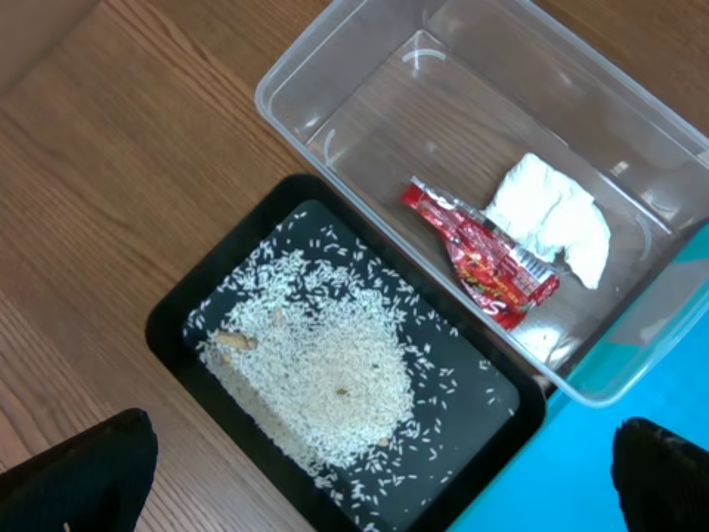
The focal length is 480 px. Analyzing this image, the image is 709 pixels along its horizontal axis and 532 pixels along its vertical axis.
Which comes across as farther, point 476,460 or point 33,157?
point 33,157

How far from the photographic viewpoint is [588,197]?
14.01 inches

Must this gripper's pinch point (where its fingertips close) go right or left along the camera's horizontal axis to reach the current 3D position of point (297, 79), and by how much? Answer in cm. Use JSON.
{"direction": "left", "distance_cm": 4.8}

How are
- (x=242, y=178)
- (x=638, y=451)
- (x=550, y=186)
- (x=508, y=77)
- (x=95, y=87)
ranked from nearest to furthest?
1. (x=638, y=451)
2. (x=550, y=186)
3. (x=508, y=77)
4. (x=242, y=178)
5. (x=95, y=87)

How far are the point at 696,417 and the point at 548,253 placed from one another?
0.176 metres

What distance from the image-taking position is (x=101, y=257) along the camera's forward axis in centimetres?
44.6

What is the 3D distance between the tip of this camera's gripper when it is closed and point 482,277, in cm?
28.3

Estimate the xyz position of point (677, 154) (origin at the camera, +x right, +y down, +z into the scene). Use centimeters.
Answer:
(22.4, -7.7, 31.6)

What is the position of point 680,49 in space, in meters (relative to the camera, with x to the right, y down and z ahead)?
(0.293, -0.195, 0.409)

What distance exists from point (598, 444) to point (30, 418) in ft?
1.566

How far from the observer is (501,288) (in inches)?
14.02

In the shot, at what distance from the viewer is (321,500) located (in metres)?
0.383

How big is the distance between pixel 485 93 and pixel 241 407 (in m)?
0.343

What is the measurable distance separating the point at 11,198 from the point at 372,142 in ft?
1.123

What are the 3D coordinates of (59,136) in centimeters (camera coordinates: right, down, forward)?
(-27.8, -12.2, 47.1)

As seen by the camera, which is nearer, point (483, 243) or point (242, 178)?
point (483, 243)

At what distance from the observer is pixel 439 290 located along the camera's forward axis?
39.1 cm

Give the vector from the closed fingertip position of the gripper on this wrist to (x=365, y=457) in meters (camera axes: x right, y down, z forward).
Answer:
(0.004, 0.120, 0.290)

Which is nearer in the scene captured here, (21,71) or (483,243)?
(483,243)

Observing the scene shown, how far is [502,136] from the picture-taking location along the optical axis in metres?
0.413

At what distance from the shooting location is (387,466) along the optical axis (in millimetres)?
382

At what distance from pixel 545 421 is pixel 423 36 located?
34.9cm

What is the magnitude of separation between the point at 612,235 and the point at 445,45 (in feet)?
0.737

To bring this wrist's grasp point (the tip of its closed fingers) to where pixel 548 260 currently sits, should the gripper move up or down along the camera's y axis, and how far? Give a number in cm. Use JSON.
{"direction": "up", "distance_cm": 3.8}

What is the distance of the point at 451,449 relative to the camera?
0.377m

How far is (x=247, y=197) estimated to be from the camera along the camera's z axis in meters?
0.437

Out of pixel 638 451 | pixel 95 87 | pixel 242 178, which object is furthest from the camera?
pixel 95 87
